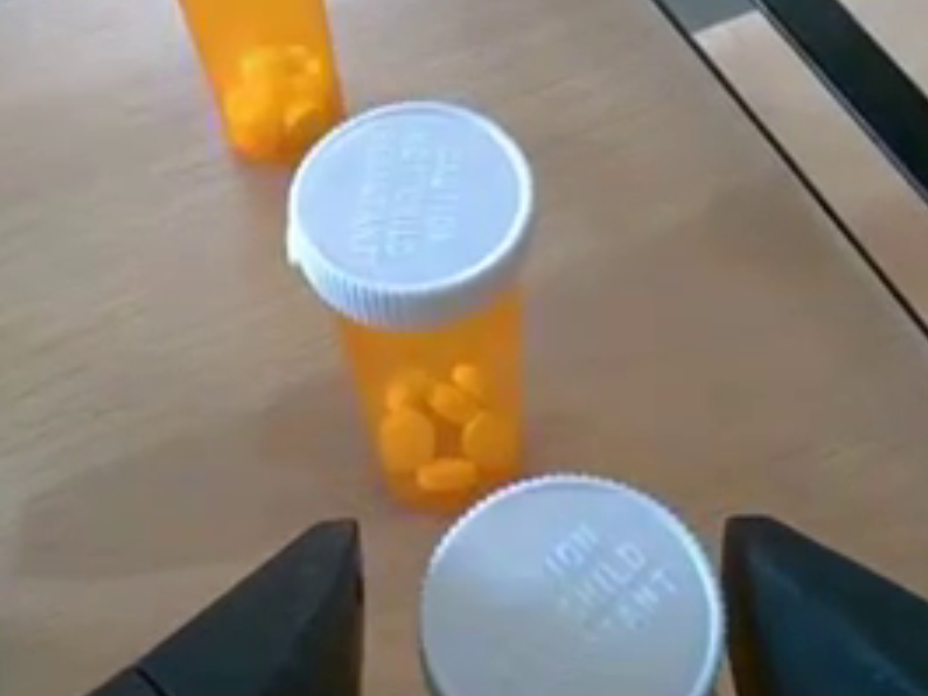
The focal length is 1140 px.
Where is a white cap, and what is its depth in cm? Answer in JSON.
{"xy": [576, 624], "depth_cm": 9.5}
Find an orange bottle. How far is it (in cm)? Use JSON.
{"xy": [411, 187], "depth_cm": 12.7}
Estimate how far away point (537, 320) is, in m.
0.188
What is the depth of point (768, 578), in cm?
9.4
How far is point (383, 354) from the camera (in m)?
0.137
